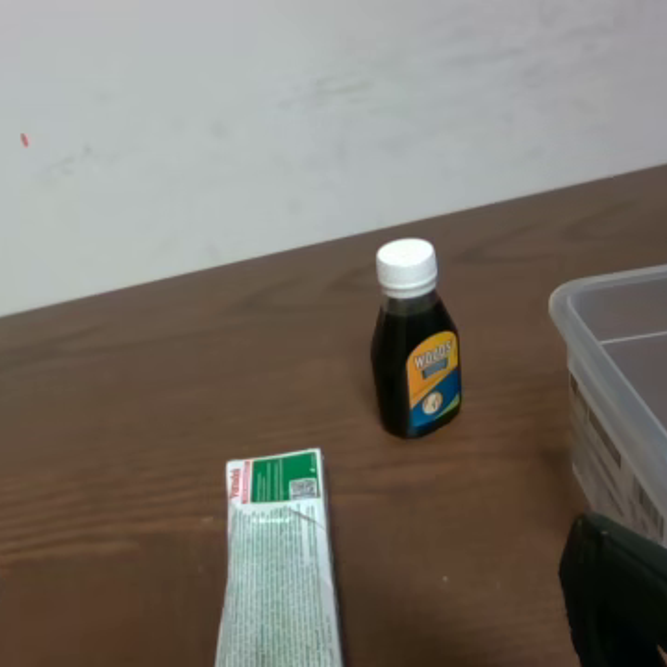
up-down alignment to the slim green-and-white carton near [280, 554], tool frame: down: 13 centimeters
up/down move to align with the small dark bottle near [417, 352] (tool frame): down: 8 centimeters
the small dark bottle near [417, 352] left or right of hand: right
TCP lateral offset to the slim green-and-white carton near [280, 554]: right: 1 centimeter
